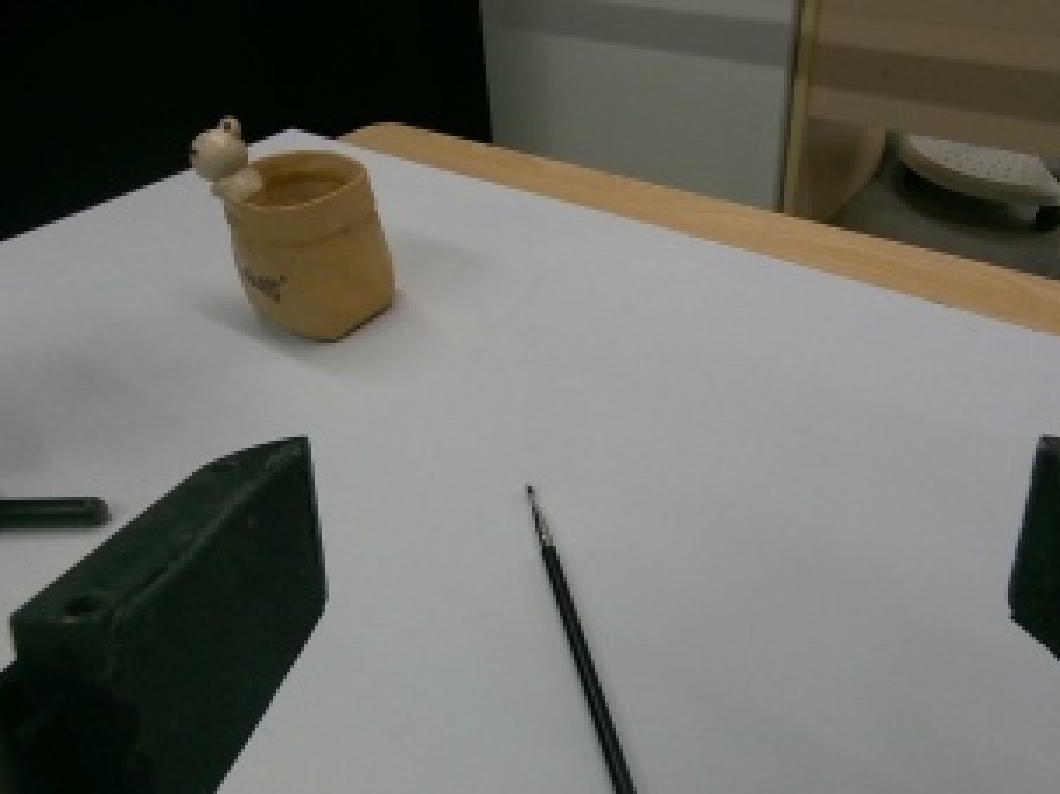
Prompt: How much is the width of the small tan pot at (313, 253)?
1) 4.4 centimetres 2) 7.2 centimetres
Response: 2

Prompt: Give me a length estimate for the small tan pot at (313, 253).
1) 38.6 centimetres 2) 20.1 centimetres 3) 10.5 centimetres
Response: 3

